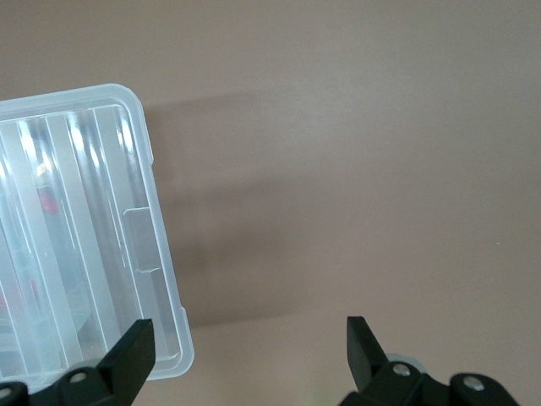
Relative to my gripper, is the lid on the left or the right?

That's left.

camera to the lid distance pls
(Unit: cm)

Around 43.2 cm.

